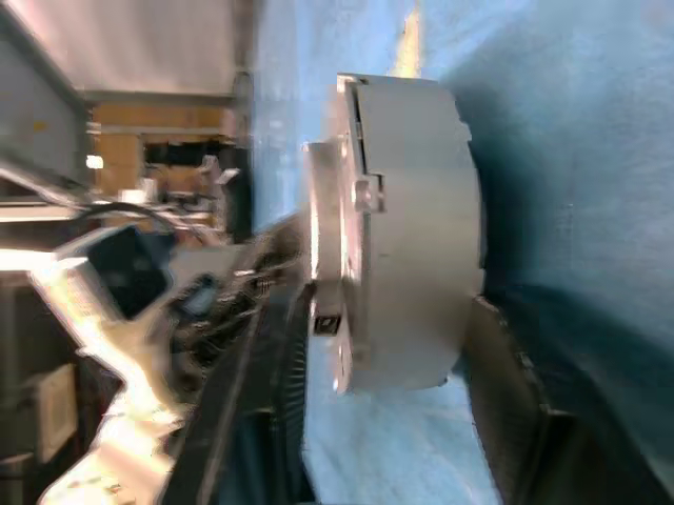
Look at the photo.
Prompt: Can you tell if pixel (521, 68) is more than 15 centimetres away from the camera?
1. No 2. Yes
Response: 1

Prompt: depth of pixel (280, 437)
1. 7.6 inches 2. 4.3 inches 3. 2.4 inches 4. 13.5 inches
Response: 3

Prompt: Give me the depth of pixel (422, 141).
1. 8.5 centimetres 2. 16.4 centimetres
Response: 1

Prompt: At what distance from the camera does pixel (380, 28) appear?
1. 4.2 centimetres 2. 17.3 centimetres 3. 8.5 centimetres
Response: 2

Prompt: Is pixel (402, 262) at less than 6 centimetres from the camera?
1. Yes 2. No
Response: 2

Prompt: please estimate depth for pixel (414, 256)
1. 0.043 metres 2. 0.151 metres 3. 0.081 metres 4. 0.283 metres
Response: 3

